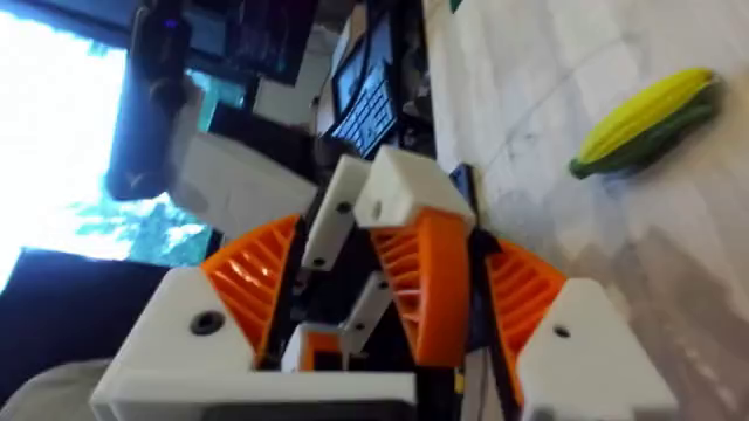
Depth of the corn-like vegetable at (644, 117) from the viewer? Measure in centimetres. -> Roughly 24.9 cm.
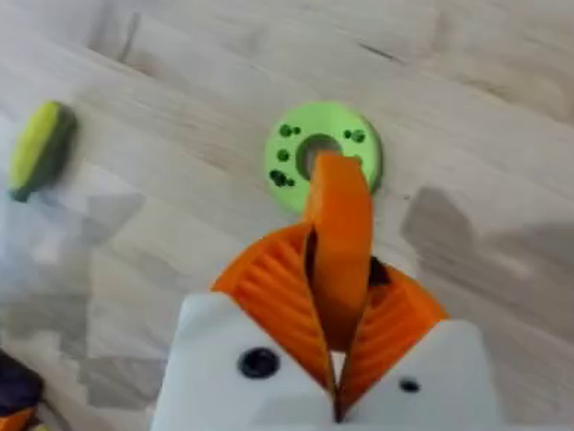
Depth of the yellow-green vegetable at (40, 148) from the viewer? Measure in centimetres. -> Roughly 46.3 cm.
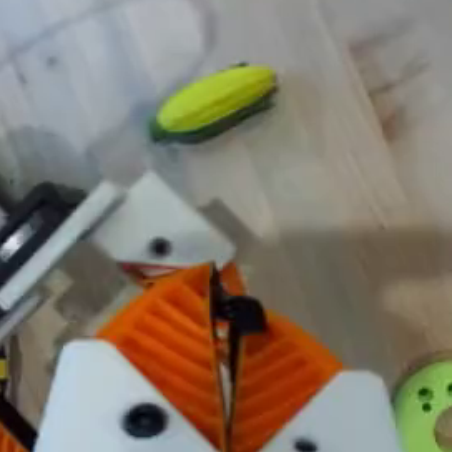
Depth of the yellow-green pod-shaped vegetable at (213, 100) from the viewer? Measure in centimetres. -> Roughly 40.1 cm.
